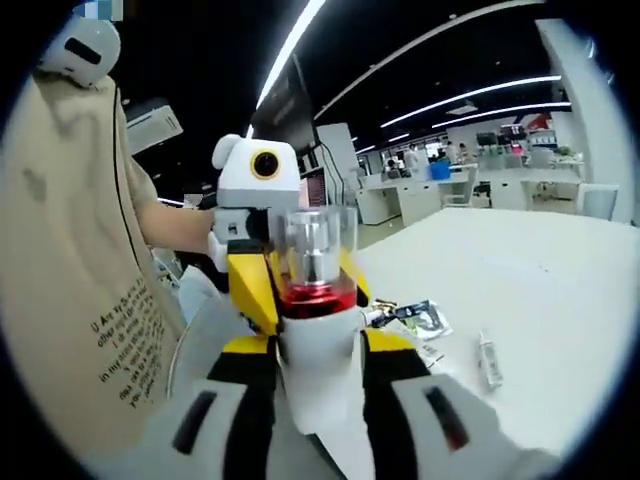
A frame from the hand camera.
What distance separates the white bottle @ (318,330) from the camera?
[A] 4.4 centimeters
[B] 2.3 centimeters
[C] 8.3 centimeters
[C] 8.3 centimeters
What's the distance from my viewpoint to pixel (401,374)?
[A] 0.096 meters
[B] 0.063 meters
[B] 0.063 meters
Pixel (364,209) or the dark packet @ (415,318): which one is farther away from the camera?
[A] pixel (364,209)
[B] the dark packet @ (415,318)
[A] pixel (364,209)
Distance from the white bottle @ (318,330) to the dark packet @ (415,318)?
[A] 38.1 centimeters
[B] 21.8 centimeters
[A] 38.1 centimeters
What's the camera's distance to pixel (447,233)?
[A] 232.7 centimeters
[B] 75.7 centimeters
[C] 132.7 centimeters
[B] 75.7 centimeters
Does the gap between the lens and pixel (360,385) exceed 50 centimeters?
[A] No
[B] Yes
[A] No
